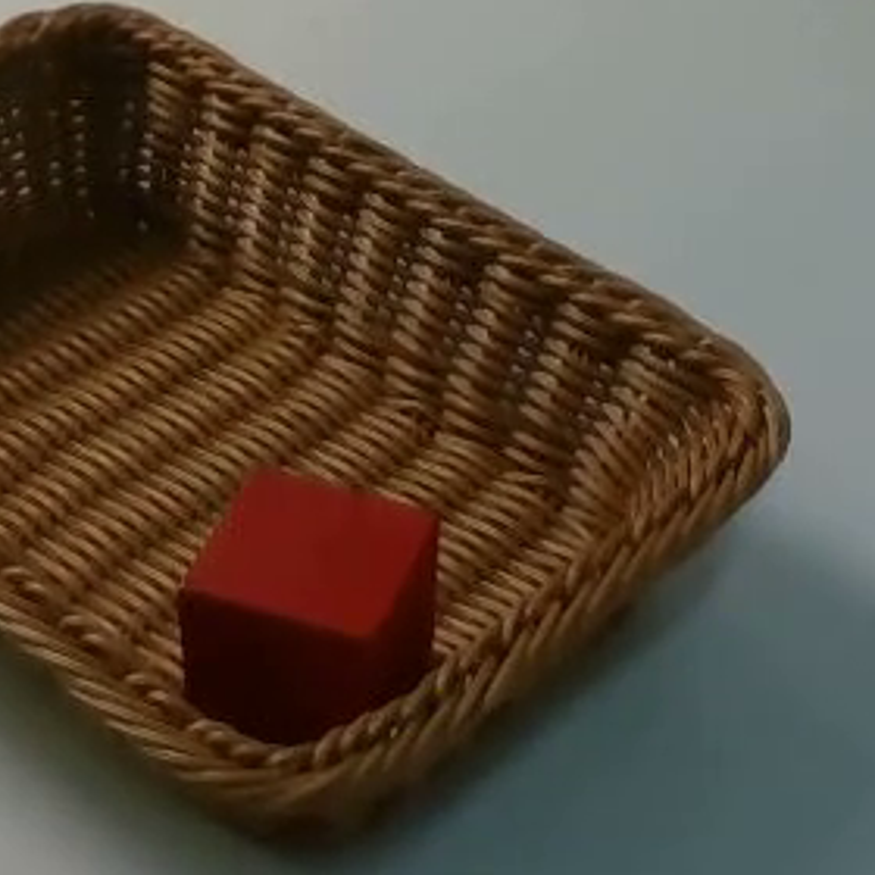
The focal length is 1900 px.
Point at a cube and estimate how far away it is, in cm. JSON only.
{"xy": [304, 601], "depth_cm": 43.1}
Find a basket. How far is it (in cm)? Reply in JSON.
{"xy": [426, 201], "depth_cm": 54.7}
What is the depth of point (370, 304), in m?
0.577
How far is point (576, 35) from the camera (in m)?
0.735
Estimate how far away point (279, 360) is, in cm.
58.9
